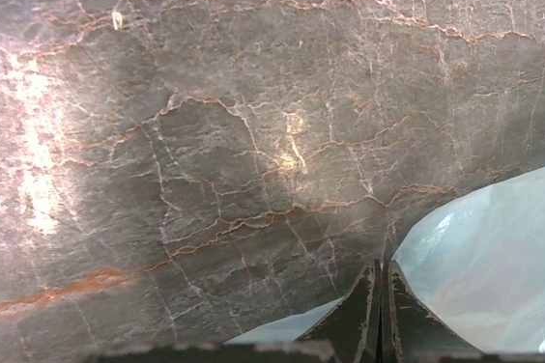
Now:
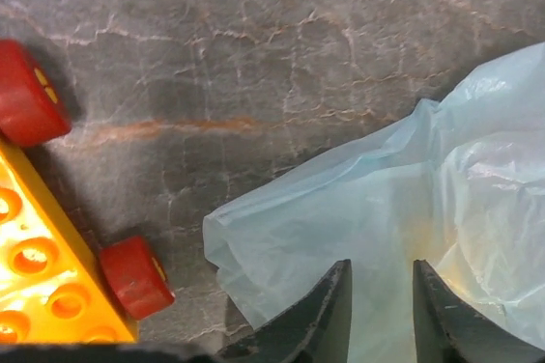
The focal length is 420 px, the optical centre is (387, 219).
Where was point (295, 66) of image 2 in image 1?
[164, 179]
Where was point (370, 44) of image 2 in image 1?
[278, 116]
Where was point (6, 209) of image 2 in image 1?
out of view
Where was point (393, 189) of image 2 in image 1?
hidden
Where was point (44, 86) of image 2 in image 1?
out of view
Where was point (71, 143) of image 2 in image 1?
out of view
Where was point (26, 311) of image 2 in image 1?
out of view
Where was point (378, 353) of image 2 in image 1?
out of view
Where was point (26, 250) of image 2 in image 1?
out of view
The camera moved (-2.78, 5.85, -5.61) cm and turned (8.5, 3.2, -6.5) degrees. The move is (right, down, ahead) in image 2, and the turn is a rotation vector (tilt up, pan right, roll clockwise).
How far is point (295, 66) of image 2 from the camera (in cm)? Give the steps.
In image 1: (164, 179)
Lens distortion: small
With the camera's turn undone = (164, 179) rotated by (-8.5, -3.2, 6.5) degrees = (138, 214)
Disparity in x = 138 − 295 = -157 px
Pixels from centre = 138 − 387 = -249 px
Depth = (focal length × move right − pixels from centre × move ahead) / disparity = (420 × (-2.78) − (-249) × (-5.61)) / (-157) = (-1167.6 − 1396.89) / (-157) = -2564.49 / (-157) = 16.3 cm
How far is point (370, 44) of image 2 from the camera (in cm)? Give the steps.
In image 1: (278, 116)
Lens distortion: small
With the camera's turn undone = (278, 116) rotated by (-8.5, -3.2, 6.5) degrees = (265, 166)
Disparity in y = 166 − 44 = 122 px
Pixels from centre = 166 − 219 = -53 px
Depth = (focal length × move down − pixels from centre × move ahead) / disparity = (420 × 5.85 − (-53) × (-5.61)) / 122 = (2457 − 297.33) / 122 = 2159.67 / 122 = 17.7 cm
